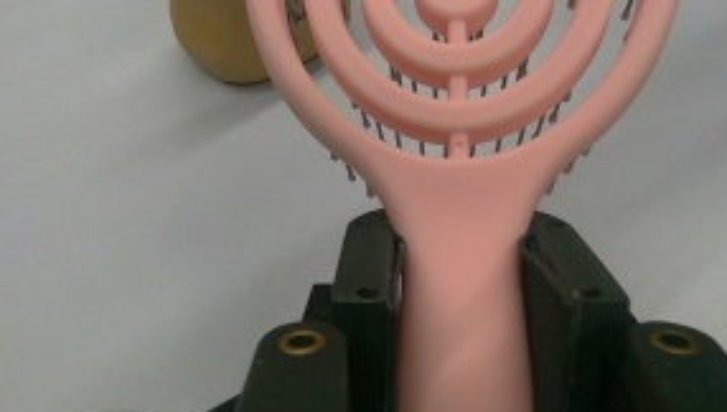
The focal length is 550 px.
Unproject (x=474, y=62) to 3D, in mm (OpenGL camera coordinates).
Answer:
(16, 21, -81)

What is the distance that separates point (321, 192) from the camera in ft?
0.746

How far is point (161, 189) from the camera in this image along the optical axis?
0.233 m

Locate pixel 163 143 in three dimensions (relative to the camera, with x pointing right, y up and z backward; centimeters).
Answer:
(-8.7, 2.7, -24.8)

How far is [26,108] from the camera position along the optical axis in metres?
0.265

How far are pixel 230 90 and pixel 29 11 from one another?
135mm

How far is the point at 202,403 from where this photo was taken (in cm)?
17.9

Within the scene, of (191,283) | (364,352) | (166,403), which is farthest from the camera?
(191,283)

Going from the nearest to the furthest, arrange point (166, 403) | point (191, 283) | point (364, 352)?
point (364, 352) → point (166, 403) → point (191, 283)

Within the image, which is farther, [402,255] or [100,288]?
[100,288]

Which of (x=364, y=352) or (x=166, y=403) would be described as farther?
(x=166, y=403)

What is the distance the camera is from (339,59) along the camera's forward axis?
0.272 ft

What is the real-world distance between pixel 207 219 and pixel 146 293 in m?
0.036

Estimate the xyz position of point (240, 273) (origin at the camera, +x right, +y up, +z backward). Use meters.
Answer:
(-0.045, -0.025, -0.207)

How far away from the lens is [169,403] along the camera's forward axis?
0.180 meters

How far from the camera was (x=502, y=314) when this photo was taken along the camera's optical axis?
0.247 ft

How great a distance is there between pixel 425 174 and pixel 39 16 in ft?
1.005

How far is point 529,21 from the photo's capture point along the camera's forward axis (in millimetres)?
80

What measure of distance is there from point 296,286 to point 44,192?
11.7 centimetres

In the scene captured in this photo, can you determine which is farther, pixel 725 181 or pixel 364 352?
pixel 725 181

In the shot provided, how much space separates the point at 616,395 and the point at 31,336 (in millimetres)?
198

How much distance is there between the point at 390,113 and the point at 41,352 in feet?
0.560

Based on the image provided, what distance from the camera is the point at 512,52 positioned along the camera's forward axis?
0.080 meters
